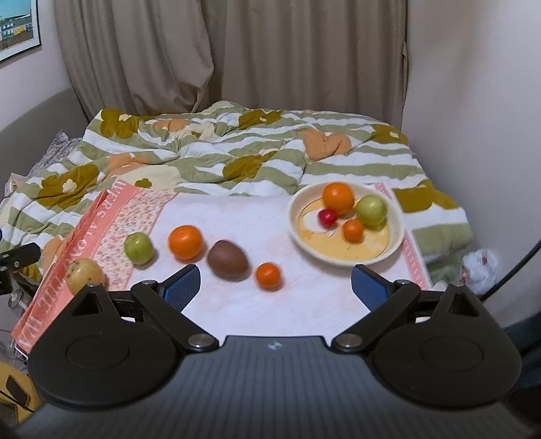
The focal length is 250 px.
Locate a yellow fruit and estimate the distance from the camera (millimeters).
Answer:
(85, 275), 295 millimeters

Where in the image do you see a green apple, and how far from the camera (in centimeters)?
(139, 248), 35.4 centimeters

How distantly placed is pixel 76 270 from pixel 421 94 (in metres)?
1.43

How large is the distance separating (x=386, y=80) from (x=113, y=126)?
1.53m

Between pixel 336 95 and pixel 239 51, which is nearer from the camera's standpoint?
pixel 239 51

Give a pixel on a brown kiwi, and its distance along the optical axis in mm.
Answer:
(227,259), 345 mm

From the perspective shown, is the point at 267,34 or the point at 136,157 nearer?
the point at 136,157

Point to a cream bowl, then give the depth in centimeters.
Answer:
[396,241], 36.0 centimeters

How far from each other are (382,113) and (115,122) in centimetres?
153.9

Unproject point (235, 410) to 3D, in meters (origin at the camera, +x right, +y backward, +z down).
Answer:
(-0.007, -0.035, 0.038)

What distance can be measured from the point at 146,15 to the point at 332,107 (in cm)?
125.7

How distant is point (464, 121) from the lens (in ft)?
2.37

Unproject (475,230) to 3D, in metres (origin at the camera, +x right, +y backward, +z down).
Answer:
(0.745, -0.707, 0.081)

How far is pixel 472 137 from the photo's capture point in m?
0.69

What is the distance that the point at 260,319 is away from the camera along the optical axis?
30.8 centimetres

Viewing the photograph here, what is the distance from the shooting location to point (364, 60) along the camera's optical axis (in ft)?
3.98

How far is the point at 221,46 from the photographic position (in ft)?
3.90

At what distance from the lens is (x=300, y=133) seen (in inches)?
40.53

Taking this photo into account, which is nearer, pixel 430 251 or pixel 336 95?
pixel 430 251

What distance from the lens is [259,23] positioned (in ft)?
3.64

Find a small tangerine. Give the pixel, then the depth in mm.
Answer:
[268, 275], 331 mm

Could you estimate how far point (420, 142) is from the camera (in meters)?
1.11
